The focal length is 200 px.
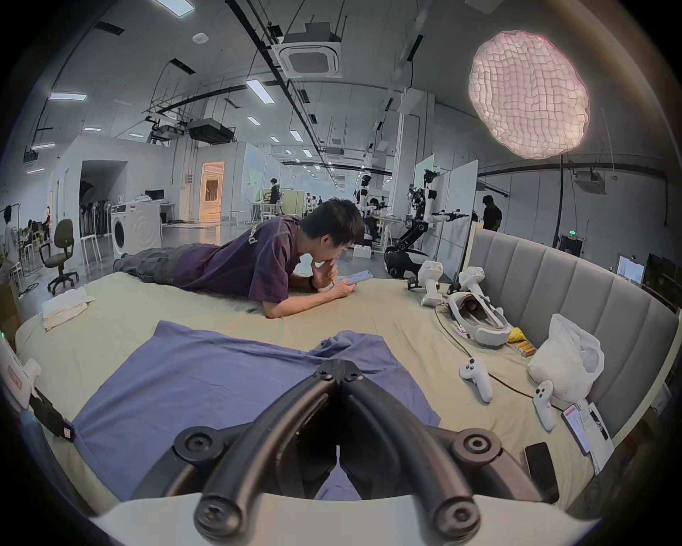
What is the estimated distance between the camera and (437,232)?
11.003 ft

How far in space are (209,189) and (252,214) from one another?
85.56 inches

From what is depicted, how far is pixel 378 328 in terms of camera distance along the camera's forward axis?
0.593m

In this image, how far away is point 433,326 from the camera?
0.628 meters

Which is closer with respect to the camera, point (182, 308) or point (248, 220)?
point (182, 308)

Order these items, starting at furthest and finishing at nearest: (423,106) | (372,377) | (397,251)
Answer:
1. (423,106)
2. (397,251)
3. (372,377)

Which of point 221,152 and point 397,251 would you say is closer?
point 397,251

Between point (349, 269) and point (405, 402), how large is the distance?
250.8cm

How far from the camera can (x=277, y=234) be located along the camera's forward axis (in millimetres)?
584

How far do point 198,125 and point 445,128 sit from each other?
8.073 metres

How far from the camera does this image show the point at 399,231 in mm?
4697

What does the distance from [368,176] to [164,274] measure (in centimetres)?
388.3

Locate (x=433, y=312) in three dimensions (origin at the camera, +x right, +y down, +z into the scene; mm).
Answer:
(359, 153, 728)

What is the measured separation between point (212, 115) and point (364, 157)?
5.727m

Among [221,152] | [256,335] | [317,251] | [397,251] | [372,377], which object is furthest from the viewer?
[221,152]

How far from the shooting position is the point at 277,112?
5.162 metres

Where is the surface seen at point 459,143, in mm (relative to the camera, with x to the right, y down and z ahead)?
(4215, -4651, 5441)

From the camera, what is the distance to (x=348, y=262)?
316.1 cm

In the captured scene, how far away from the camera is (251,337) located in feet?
1.539

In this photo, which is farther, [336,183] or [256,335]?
[336,183]

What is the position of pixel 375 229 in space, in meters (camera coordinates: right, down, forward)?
(0.815, -1.027, 4.639)

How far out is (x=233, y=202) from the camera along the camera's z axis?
237.65 inches

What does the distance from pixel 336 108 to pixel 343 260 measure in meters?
6.122
